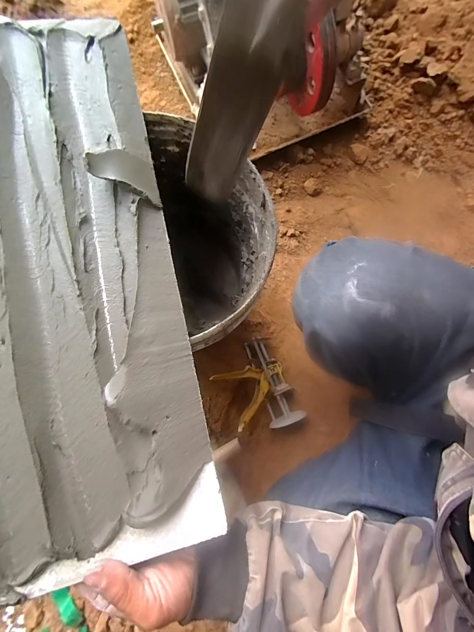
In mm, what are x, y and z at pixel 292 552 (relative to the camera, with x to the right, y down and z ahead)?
(55, 234, 265)

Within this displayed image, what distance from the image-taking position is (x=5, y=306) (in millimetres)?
239

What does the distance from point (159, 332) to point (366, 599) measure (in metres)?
0.307

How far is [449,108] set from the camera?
74.9cm

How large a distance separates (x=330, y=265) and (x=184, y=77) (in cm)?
89.2

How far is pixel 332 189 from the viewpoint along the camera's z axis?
74.9 centimetres

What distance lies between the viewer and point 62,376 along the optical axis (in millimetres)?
246

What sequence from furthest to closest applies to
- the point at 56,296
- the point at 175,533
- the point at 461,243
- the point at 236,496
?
1. the point at 461,243
2. the point at 236,496
3. the point at 56,296
4. the point at 175,533

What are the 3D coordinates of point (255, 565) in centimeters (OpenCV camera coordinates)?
(1.7, 23.5, 25.2)

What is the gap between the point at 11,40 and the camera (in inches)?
12.12

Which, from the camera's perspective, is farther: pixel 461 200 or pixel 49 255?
pixel 461 200

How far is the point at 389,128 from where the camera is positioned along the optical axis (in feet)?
2.497

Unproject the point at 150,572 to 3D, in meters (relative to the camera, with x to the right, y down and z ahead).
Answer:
(-0.073, 0.217, 0.226)

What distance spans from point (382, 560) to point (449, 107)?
3.465 ft

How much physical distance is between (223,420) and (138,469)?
0.371m

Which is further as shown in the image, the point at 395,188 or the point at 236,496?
the point at 395,188

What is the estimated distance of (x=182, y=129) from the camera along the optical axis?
340mm

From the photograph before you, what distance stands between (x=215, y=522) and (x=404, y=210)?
0.849 metres

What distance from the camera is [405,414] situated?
33.9 centimetres

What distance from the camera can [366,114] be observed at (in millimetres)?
755

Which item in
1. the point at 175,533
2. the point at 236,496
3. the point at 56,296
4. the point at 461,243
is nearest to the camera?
the point at 175,533

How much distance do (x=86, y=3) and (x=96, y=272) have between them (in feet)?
3.984

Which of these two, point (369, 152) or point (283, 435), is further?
point (369, 152)
